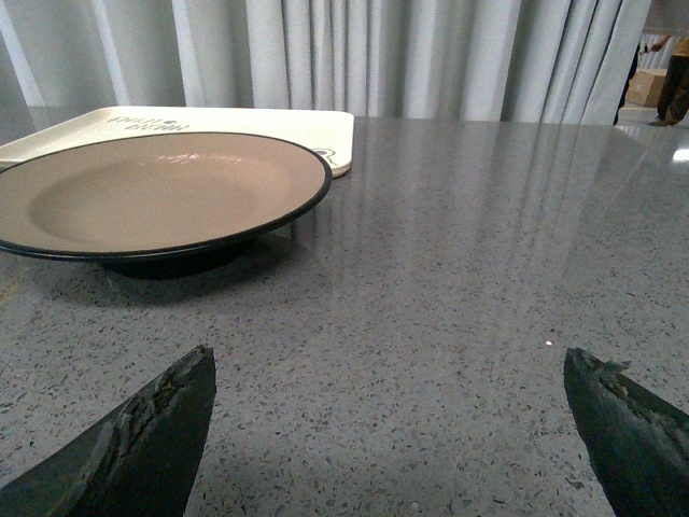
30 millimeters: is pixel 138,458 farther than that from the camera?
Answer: yes
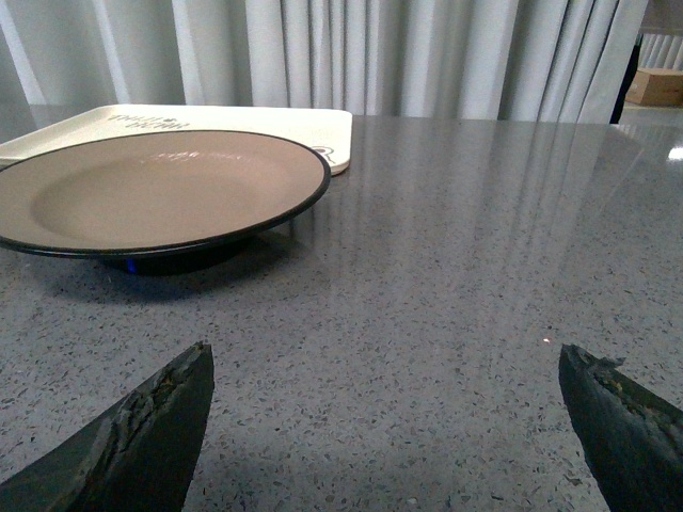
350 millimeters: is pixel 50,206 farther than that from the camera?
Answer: no
